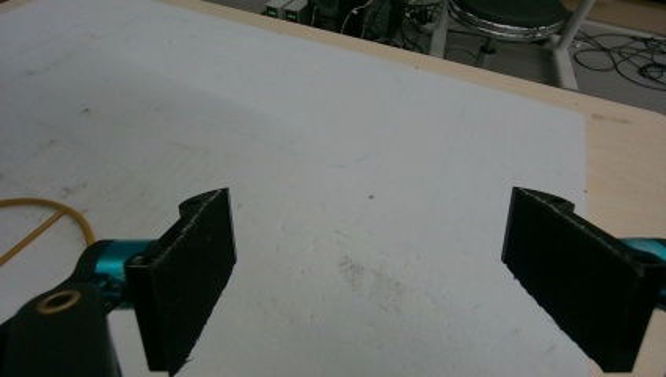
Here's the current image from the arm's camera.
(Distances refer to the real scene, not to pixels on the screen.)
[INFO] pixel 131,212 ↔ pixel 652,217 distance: 0.445 m.
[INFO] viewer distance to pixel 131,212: 0.278 m.
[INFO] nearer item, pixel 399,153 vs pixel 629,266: Pixel 629,266.
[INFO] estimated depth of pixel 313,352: 0.213 m.
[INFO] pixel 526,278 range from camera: 0.089 m.
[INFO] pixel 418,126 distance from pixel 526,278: 0.283 m.
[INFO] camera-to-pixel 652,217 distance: 0.297 m.
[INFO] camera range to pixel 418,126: 0.356 m.
